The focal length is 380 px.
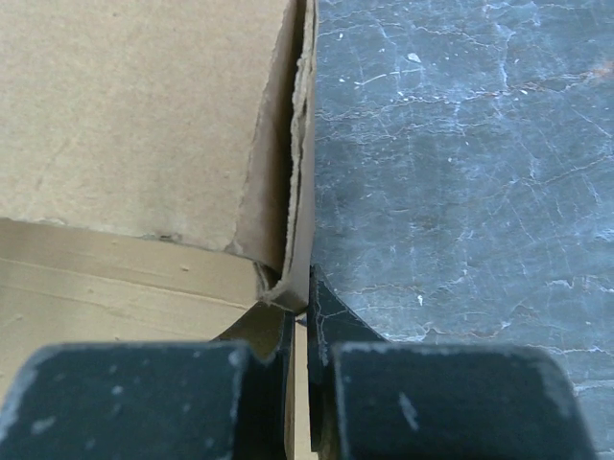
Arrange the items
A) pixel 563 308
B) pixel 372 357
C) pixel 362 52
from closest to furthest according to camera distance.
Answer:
pixel 372 357 < pixel 563 308 < pixel 362 52

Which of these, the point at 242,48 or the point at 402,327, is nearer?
the point at 242,48

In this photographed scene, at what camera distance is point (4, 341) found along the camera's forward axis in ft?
0.830

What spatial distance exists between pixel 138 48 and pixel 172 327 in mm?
201

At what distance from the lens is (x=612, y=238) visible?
9.03 inches

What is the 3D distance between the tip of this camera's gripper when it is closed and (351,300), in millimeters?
97

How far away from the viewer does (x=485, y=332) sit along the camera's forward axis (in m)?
0.230

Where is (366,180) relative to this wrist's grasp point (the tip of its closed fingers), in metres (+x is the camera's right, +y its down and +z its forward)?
(0.041, -0.050, 0.096)

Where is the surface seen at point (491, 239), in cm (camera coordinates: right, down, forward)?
(11.7, 0.5, 23.5)

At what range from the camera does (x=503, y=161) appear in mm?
240

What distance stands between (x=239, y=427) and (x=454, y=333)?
8.93 inches

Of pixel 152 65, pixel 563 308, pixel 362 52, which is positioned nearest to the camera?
pixel 152 65

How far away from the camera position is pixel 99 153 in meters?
0.068

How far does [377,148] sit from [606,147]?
144 mm

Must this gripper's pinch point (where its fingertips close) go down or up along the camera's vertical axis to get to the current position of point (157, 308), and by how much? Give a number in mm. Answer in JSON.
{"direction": "down", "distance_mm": 34}

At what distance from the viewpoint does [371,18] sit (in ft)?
0.842

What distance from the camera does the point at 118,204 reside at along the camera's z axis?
0.210 feet

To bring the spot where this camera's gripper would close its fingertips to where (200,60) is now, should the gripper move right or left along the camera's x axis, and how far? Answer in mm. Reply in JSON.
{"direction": "left", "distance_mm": 20}

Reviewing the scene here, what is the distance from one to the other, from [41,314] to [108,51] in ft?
0.798

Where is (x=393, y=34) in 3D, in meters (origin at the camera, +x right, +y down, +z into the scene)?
(0.059, -0.135, 0.254)

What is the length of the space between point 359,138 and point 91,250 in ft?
0.643

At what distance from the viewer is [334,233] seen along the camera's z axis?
243mm

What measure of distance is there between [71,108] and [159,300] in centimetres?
19.3

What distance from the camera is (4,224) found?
0.261m

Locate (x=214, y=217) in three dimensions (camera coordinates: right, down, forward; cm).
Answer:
(-1.6, -0.2, 6.4)

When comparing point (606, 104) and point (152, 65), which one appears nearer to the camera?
point (152, 65)
